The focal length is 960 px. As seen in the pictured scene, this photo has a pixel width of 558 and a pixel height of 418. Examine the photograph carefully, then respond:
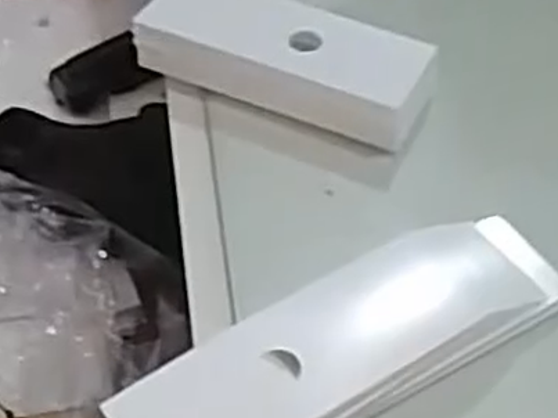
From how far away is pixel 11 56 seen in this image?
85.0 cm

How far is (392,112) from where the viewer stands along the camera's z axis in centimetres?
45.4

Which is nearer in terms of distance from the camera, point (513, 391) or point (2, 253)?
point (513, 391)

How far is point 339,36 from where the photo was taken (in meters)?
0.48

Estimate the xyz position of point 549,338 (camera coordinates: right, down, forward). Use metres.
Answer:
(0.114, 0.054, 0.398)

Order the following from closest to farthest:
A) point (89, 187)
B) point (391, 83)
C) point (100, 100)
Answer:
point (391, 83)
point (89, 187)
point (100, 100)

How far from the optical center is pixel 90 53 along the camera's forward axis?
0.81 metres

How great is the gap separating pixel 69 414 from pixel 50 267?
0.10 metres

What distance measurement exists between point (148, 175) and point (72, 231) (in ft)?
0.22

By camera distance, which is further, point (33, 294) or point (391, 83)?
point (33, 294)

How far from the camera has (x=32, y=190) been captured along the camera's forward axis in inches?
25.98

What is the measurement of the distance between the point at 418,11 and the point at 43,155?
28.9cm

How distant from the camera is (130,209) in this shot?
65.0 centimetres

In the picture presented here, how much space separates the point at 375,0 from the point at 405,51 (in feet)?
0.34

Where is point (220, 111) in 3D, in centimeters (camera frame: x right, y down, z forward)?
(-2.9, -5.0, 49.7)

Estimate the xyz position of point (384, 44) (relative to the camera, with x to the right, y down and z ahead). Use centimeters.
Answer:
(5.2, -8.0, 47.5)

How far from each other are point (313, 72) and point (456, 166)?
0.269ft

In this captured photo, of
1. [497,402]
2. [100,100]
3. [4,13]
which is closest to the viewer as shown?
[497,402]

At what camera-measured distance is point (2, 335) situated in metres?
0.69

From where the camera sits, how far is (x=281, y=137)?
1.601 ft

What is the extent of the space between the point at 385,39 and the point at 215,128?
0.10 metres

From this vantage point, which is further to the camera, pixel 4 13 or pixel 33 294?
pixel 4 13

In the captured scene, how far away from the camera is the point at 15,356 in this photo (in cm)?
67.8
